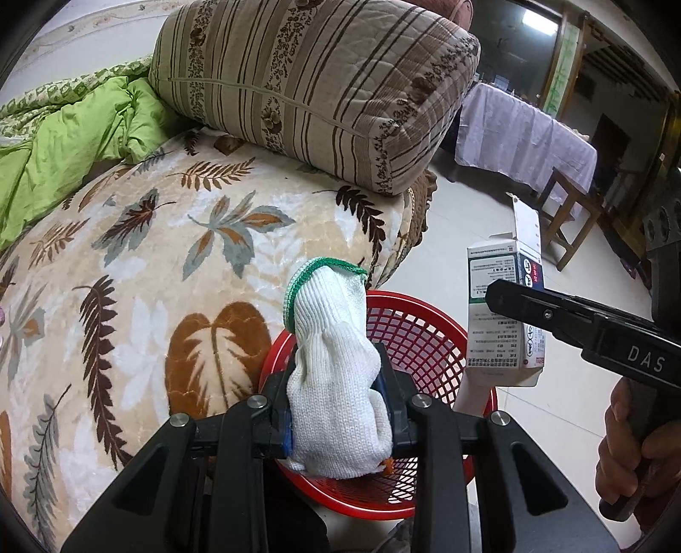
Query: Between the surface at <524, 322> and the surface at <439, 241>, what's closest to the camera?
Result: the surface at <524, 322>
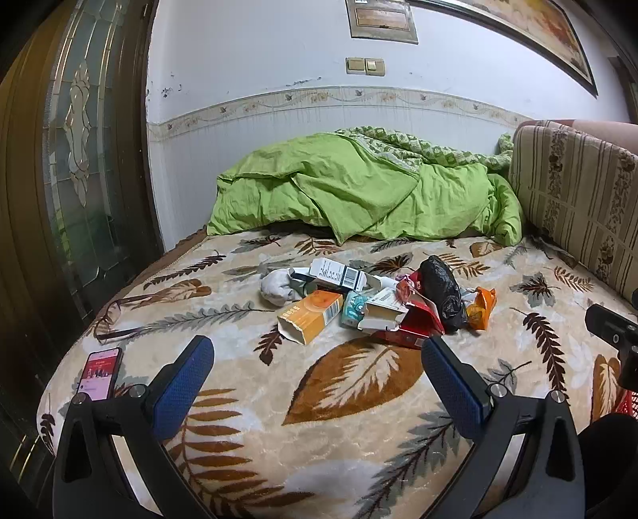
Query: Between the surface at <419, 294> and the surface at <276, 220>, what's closest to the camera?
Result: the surface at <419, 294>
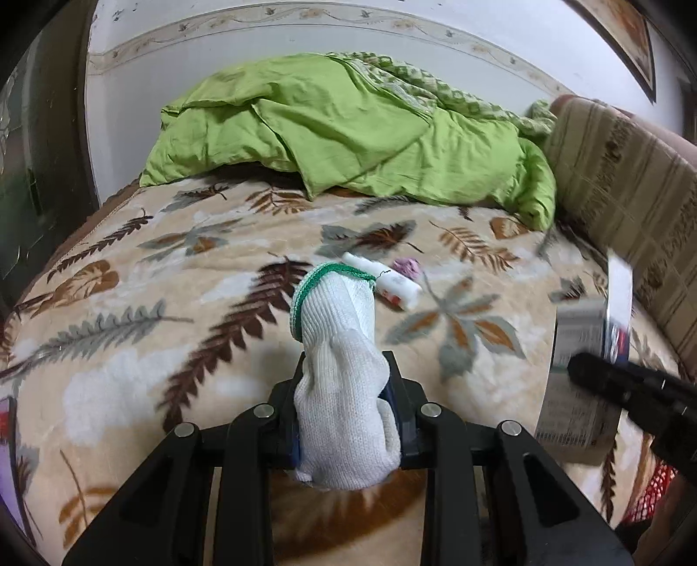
Query: Between the surface at <504, 341> and the surface at <277, 69>, what's closest to the camera?
Result: the surface at <504, 341>
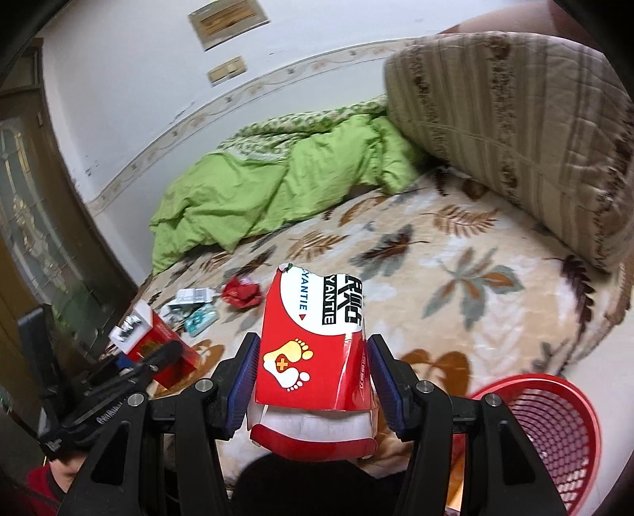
Query: Between the surface at <118, 368> and the surface at <257, 167>, what's closest to the camera?
Result: the surface at <118, 368>
